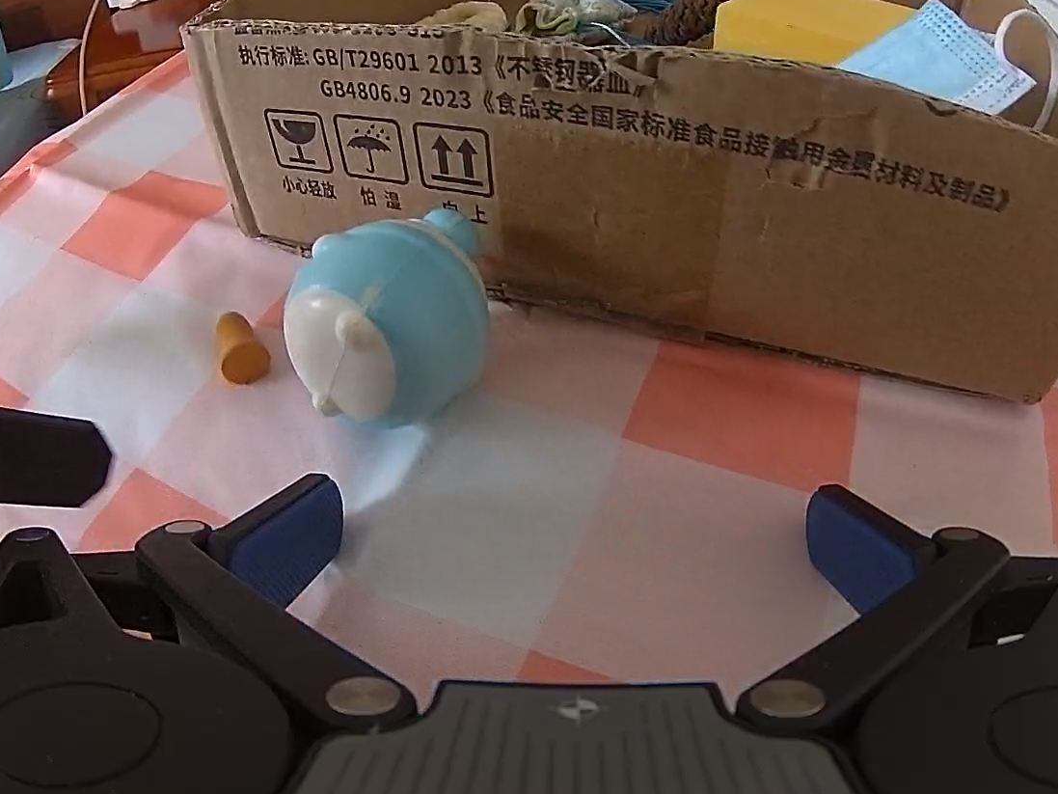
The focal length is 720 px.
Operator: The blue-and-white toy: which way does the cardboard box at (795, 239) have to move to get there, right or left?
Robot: left
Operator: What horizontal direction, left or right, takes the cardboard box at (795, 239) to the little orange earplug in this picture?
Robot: left
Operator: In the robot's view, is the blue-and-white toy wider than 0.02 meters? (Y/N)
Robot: Y
